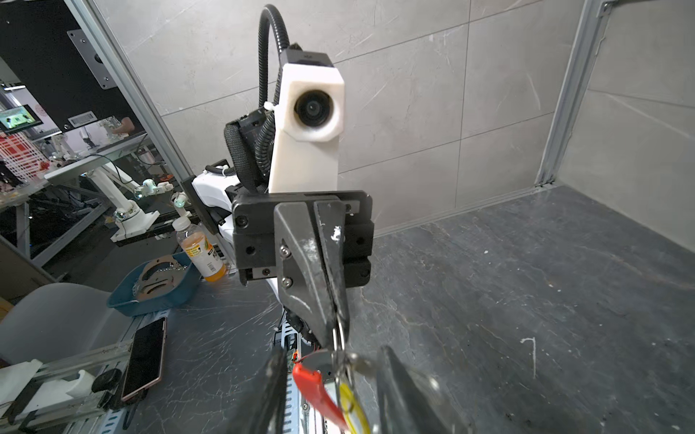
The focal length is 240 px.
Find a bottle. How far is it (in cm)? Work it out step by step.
Pixel: (192, 238)
Edge pixels: (177, 218), (219, 278)
Size in pixels = sqrt((219 - 177)^2 + (278 - 218)^2) = 73 px
True size: about 19.7 cm
Distance from the camera = focal length * true size / size in pixels = 240 * 19.7 / 73 = 64.8 cm
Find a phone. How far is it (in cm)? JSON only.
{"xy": [143, 371], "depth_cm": 52.6}
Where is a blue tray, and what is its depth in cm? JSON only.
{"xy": [121, 300], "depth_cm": 70.2}
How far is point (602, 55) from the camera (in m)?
0.57
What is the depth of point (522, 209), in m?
0.67
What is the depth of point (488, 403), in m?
0.38
